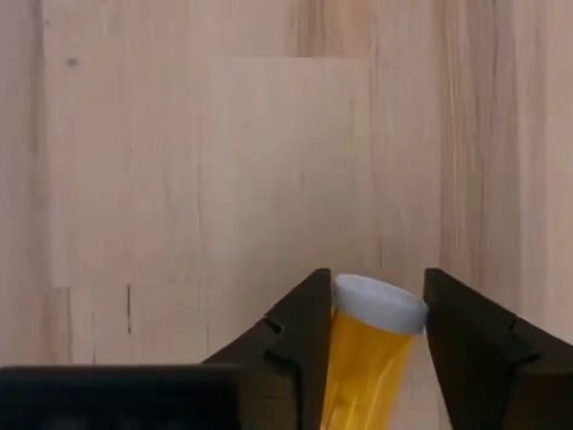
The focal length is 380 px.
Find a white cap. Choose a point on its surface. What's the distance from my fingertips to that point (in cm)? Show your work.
Where the fingertips would meet: pixel (381, 283), depth ~ 10.9 cm
White cap: pixel (373, 300), depth ~ 9.5 cm
Ahead = object depth - fingertip depth = 9.5 - 10.9 = -1.4 cm
Right of the fingertips ~ -0.3 cm
Down from the fingertips ~ 0.2 cm
Total distance = sqrt(ahead**2 + right**2 + down**2) = sqrt((-1.4)**2 + (-0.3)**2 + 0.2**2) = 1.4 cm
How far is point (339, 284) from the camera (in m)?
0.10
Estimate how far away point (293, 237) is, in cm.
11.3
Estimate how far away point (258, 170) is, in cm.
11.3
